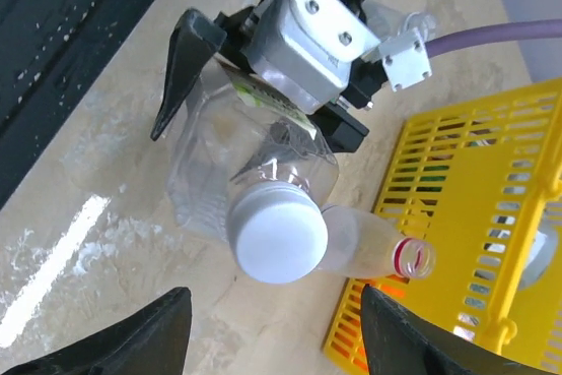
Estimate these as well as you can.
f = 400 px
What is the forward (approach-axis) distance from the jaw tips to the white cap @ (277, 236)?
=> 21 millimeters
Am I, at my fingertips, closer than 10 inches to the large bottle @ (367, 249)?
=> Yes
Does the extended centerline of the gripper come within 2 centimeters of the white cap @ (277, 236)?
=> Yes
